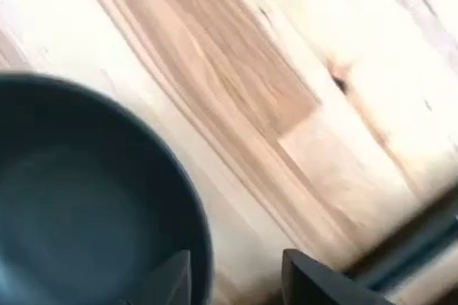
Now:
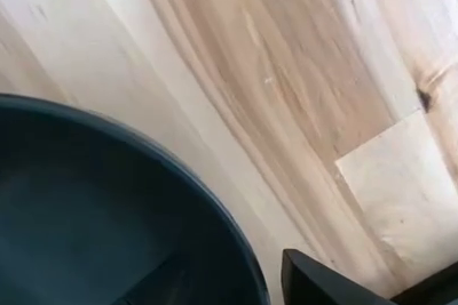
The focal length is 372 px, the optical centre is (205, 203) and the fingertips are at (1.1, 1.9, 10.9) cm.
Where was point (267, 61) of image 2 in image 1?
[210, 67]
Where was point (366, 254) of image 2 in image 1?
[322, 220]
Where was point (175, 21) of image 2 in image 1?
[138, 43]
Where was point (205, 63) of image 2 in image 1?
[164, 72]
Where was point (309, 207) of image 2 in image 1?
[265, 182]
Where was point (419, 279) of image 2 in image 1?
[372, 239]
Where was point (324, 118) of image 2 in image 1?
[263, 106]
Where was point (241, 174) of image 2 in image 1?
[203, 158]
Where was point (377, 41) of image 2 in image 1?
[293, 45]
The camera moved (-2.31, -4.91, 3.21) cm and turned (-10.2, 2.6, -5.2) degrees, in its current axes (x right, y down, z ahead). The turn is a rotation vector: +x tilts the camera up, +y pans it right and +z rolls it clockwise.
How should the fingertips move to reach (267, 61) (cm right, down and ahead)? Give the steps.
Match in image 1: (210, 67)
Lens distortion: small
Corrected for the turn = (210, 67) rotated by (10.2, -2.6, 5.2) degrees = (209, -14)
Disparity in y = -14 - 61 = -75 px
Pixels from centre = -14 - 203 = -217 px
Depth = (focal length * move down - pixels from centre * move ahead) / disparity = (372 * (-4.91) - (-217) * 3.21) / (-75) = (-1826.52 - (-696.57)) / (-75) = -1129.95 / (-75) = 15.1 cm
Right of the camera = (x - centre x) * depth / focal length = (267 - 205) * 15.1 / 372 = 2.5 cm
Down from the camera = (y - centre y) * depth / focal length = (61 - 203) * 15.1 / 372 = -5.8 cm
Offset = (right, down, depth) - fingertips = (2.5, -5.8, 15.1) - (1.1, 1.9, 10.9) = (1.4, -7.7, 4.2) cm
Between the fingers? no
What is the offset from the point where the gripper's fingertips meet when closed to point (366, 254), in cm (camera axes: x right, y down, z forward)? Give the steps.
Match in image 1: (322, 220)
Lens distortion: small
Corrected for the turn = (322, 220) rotated by (10.2, -2.6, 5.2) degrees = (305, 164)
Disparity in y = 164 - 254 = -90 px
Pixels from centre = 164 - 203 = -39 px
Depth = (focal length * move down - pixels from centre * move ahead) / disparity = (372 * (-4.91) - (-39) * 3.21) / (-90) = (-1826.52 - (-125.19)) / (-90) = -1701.33 / (-90) = 18.9 cm
Right of the camera = (x - centre x) * depth / focal length = (366 - 205) * 18.9 / 372 = 8.2 cm
Down from the camera = (y - centre y) * depth / focal length = (254 - 203) * 18.9 / 372 = 2.6 cm
Offset = (right, down, depth) - fingertips = (8.2, 2.6, 18.9) - (1.1, 1.9, 10.9) = (7.1, 0.7, 8.0) cm
Between the fingers? no
